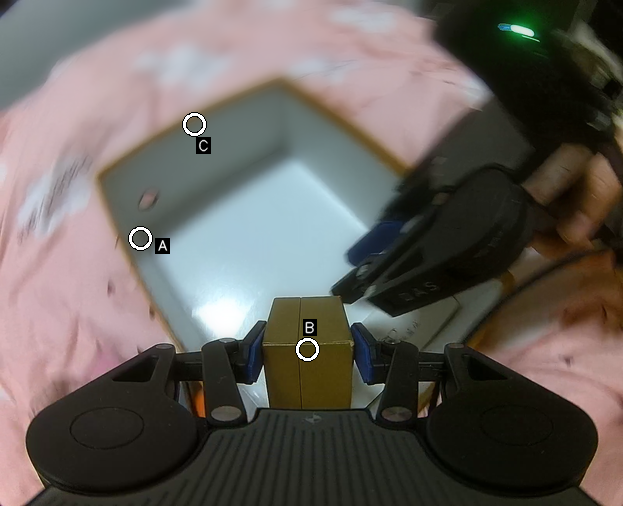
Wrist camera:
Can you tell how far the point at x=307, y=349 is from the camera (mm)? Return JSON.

{"value_mm": 117}

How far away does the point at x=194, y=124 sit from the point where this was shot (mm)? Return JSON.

{"value_mm": 239}

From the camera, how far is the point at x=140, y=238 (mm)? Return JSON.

{"value_mm": 267}

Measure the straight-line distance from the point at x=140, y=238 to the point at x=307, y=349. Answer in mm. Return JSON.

{"value_mm": 241}

